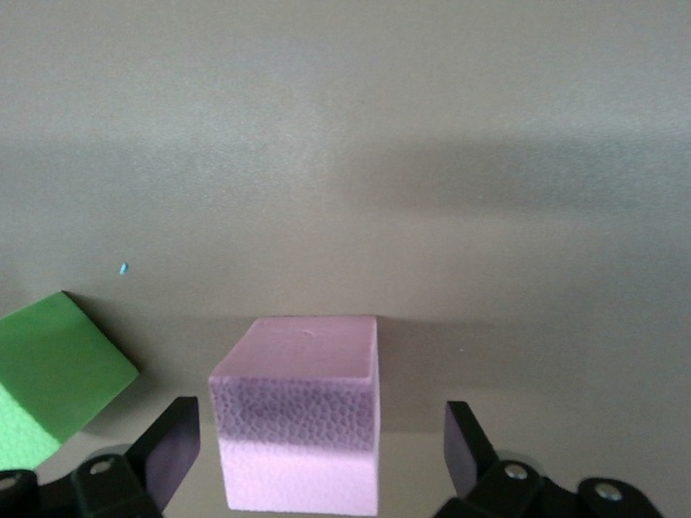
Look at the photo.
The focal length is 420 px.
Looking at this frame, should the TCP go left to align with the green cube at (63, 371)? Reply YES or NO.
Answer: YES
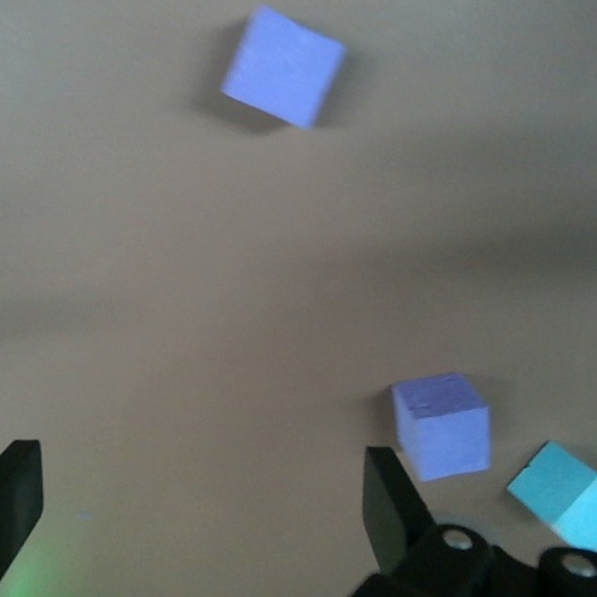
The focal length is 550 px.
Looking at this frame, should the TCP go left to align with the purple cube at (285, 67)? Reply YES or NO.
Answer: NO
